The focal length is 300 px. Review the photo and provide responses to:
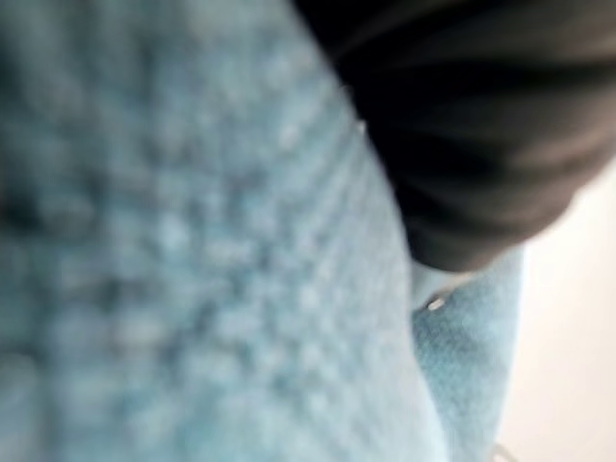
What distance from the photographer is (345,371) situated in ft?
0.221

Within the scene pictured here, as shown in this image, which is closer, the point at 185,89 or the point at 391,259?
the point at 185,89

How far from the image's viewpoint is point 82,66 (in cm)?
4.1

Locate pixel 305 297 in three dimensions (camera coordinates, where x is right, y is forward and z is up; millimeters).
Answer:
(-2, 62, -10)

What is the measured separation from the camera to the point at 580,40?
0.040m

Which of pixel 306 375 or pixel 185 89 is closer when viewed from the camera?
pixel 185 89

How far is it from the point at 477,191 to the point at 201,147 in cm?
5.2

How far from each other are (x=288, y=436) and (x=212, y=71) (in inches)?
2.58

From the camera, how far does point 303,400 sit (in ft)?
0.209

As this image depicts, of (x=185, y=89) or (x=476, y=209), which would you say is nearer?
(x=185, y=89)

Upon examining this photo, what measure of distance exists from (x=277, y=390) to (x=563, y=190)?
0.235ft

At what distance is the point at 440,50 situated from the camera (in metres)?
0.047

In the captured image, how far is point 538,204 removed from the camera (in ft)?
0.211

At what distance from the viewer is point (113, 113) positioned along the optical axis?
56 mm

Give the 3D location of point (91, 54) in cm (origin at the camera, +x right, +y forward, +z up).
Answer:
(-3.0, 4.0, 2.6)

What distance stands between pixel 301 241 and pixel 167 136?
0.028 m

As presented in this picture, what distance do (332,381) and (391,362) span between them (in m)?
0.014

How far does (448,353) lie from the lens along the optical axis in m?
0.098

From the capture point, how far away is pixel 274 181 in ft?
0.158

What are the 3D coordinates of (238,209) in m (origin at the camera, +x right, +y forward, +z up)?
(-0.012, 0.047, 0.006)

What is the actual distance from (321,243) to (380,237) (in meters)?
0.013
